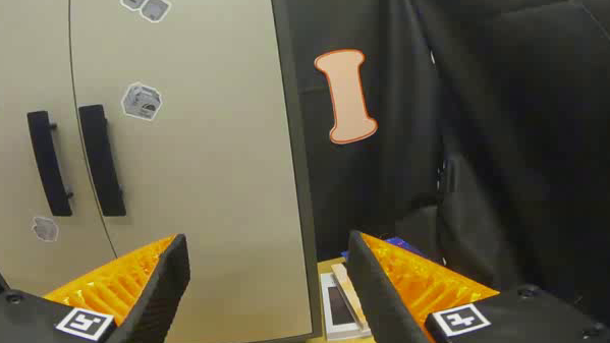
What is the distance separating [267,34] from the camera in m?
0.33

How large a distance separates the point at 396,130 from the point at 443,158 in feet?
0.62

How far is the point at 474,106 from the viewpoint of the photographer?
2.665 ft

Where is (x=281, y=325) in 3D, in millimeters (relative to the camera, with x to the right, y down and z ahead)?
(-28, 278, 463)

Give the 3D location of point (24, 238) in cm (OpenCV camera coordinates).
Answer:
(-38.1, 13.9, 32.9)

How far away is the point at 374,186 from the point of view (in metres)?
1.05

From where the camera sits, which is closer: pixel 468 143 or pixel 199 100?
pixel 199 100

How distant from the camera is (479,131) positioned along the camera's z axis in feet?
2.70

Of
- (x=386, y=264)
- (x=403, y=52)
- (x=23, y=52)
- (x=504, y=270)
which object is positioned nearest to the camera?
(x=386, y=264)

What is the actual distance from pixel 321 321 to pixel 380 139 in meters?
0.69

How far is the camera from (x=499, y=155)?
0.78 m

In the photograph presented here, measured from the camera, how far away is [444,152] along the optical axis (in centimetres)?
98.6

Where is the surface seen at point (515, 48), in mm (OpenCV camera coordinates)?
(522, -293, 616)

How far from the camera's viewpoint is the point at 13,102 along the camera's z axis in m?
0.28

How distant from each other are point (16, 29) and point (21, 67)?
0.200 ft

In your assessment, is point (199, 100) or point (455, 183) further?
point (455, 183)

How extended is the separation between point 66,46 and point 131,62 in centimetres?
9.2

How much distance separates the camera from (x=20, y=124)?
0.29m

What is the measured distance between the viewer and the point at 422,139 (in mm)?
988

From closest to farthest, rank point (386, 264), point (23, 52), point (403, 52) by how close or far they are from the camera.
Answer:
1. point (386, 264)
2. point (23, 52)
3. point (403, 52)

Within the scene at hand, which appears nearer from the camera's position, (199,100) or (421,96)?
(199,100)

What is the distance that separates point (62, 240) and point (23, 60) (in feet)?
0.90

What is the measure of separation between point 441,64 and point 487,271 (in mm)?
739
